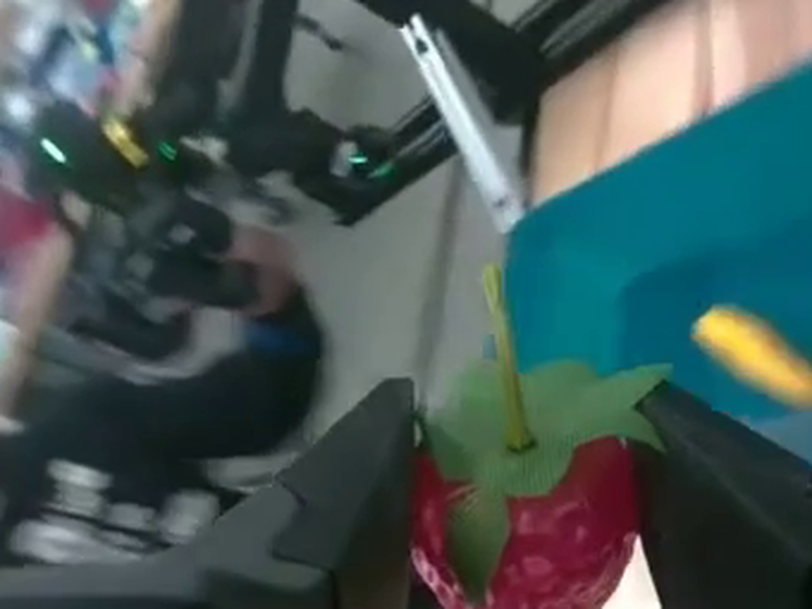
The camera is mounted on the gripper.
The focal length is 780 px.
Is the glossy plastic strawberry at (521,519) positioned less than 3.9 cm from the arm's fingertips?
Yes

